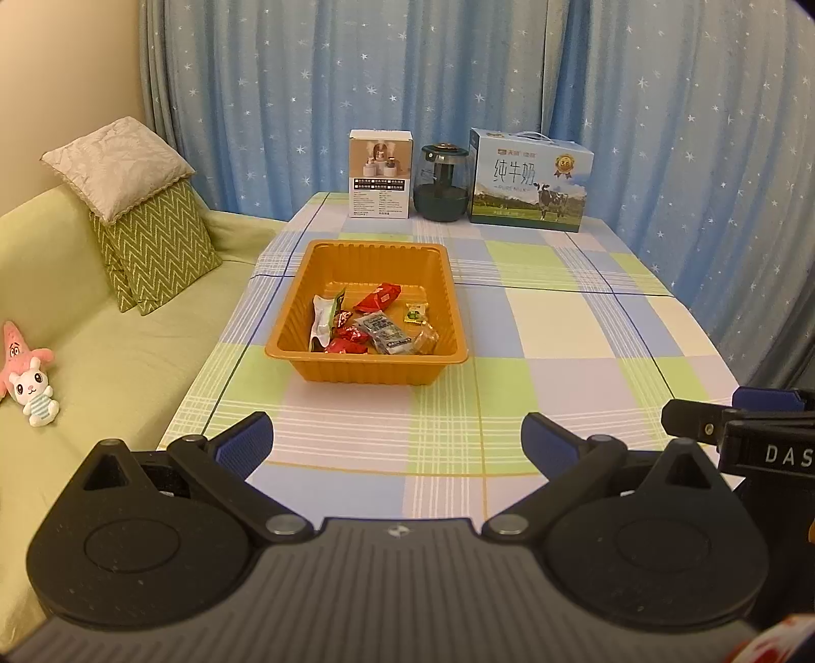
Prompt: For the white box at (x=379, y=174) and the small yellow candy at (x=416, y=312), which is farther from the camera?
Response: The white box is more distant.

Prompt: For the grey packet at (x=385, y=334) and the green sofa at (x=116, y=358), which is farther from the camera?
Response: The green sofa is more distant.

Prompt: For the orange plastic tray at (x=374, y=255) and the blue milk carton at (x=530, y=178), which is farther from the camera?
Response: The blue milk carton is more distant.

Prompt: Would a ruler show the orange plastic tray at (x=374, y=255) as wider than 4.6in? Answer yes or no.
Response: yes

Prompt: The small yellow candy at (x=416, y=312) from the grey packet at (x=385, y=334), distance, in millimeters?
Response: It comes to 76mm.

